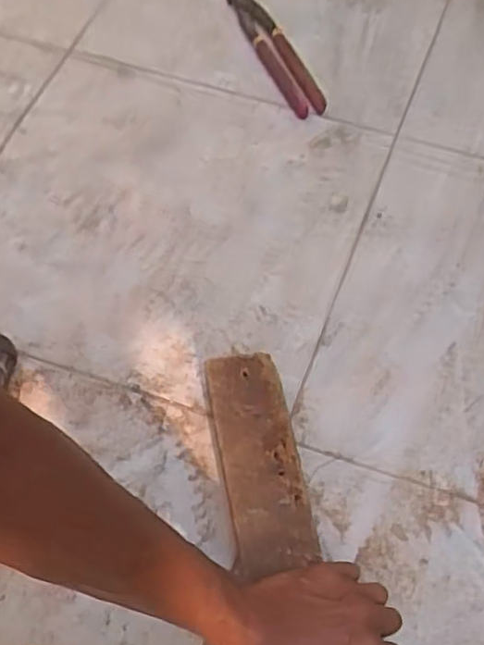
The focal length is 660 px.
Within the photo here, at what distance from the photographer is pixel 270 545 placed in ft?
1.554

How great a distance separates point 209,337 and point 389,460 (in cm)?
20.8

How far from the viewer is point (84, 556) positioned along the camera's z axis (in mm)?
318

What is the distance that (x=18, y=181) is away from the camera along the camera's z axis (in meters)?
0.767

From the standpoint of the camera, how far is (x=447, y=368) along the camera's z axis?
63.3 cm

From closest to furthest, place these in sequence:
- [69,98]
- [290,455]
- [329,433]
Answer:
[290,455], [329,433], [69,98]

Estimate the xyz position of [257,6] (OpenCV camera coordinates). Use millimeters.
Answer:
(18, -366, 940)

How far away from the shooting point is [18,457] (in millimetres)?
290

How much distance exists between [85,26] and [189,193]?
1.016 ft

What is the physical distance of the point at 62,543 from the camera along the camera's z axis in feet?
1.018

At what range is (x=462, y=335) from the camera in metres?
0.655

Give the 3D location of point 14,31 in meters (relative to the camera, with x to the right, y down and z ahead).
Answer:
(-0.282, -0.337, 0.930)

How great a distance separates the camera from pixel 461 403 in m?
0.612

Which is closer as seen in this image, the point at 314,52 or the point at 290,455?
the point at 290,455

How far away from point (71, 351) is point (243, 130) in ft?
1.130

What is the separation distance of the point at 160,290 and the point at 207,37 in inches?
15.45

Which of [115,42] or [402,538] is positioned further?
[115,42]

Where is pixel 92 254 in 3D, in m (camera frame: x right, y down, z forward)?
(-0.154, -0.060, 0.714)

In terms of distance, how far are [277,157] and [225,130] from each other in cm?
7.5

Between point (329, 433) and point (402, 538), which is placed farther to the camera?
point (329, 433)

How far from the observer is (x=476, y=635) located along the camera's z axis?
1.572 ft

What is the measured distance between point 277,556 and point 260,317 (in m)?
0.260

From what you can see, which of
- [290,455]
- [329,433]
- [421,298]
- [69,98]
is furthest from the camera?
[69,98]
